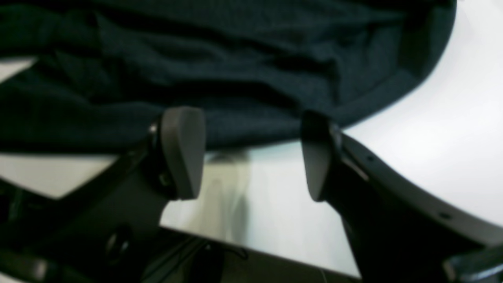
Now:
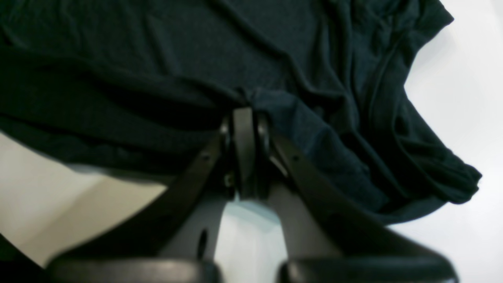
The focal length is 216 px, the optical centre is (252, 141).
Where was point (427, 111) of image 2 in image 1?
out of view
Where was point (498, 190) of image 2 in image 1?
[470, 60]
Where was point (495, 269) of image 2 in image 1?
[467, 129]
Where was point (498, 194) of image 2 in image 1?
[470, 63]
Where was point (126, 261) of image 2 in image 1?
on the gripper
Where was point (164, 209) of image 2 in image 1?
on the gripper
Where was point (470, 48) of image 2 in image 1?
out of view
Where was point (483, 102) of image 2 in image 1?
out of view
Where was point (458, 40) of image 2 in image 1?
out of view
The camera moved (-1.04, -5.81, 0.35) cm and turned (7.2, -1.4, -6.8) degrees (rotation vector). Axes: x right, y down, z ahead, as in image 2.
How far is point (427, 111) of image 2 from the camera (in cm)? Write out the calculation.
Same point in image 1: out of view, so can't triangulate
Depth ≈ 18.0 cm
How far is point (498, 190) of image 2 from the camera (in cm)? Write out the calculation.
Same point in image 1: (470, 60)
Lens distortion: too large to triangulate
Depth ≈ 15.8 cm
